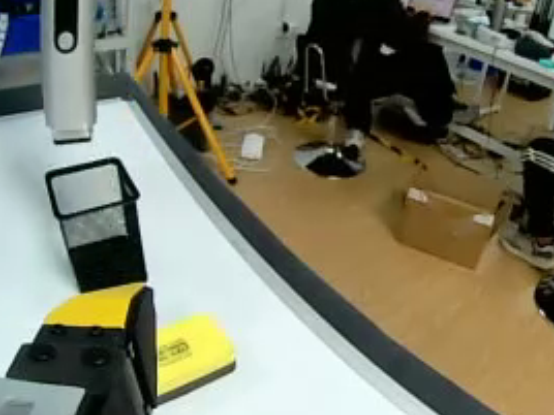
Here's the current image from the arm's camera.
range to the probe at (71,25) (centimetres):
29
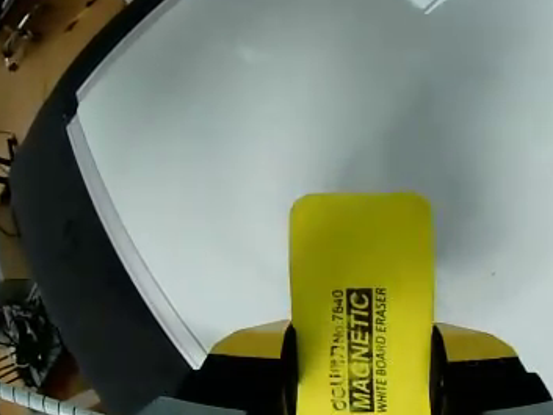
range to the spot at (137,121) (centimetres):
22
